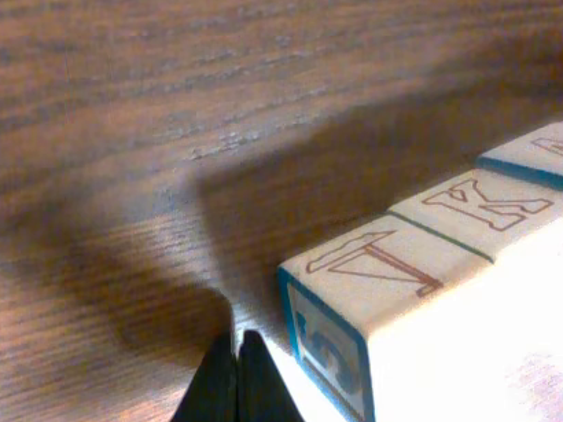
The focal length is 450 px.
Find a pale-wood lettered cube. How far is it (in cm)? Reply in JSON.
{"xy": [370, 276], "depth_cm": 8.4}
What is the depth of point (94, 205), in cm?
7.7
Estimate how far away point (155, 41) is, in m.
0.073
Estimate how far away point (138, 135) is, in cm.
7.7
